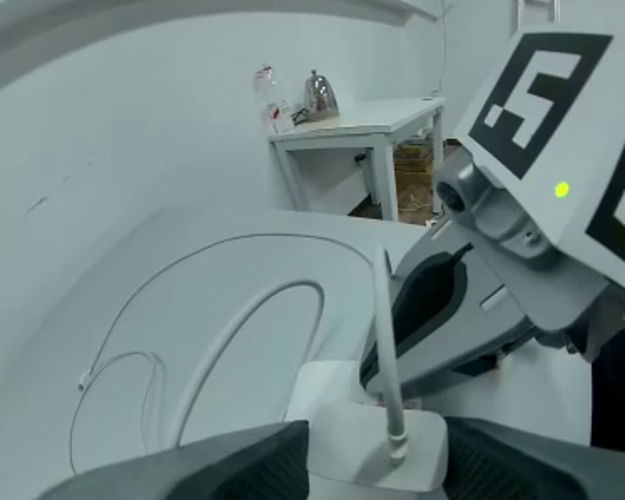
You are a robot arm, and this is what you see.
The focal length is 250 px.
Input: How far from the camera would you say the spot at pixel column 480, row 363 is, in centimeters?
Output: 9.5 centimeters
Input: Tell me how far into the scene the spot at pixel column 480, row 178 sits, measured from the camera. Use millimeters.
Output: 100 millimeters
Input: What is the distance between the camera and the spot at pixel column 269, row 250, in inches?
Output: 15.1 inches
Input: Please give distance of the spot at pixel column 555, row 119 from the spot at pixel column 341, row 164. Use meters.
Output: 1.676 meters
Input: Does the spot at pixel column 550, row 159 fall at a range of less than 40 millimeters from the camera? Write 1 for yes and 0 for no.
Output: 0
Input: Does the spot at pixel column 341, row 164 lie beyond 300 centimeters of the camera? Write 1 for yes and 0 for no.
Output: 0
